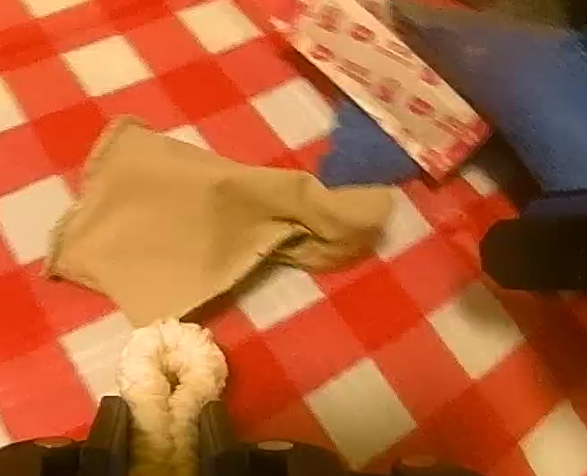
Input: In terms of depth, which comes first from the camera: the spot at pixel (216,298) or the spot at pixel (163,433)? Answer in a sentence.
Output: Of the spot at pixel (216,298) and the spot at pixel (163,433), the shallower in depth is the spot at pixel (163,433).
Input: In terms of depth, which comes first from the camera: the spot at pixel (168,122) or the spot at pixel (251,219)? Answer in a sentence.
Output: Of the spot at pixel (168,122) and the spot at pixel (251,219), the shallower in depth is the spot at pixel (251,219).
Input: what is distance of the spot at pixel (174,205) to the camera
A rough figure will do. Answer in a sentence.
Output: In this image, the depth of the spot at pixel (174,205) is roughly 184 mm.
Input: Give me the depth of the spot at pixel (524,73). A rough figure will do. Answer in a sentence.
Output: As far as I can tell, the spot at pixel (524,73) is 212 mm from the camera.
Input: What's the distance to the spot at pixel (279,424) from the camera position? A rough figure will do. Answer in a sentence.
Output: The depth of the spot at pixel (279,424) is 192 mm.
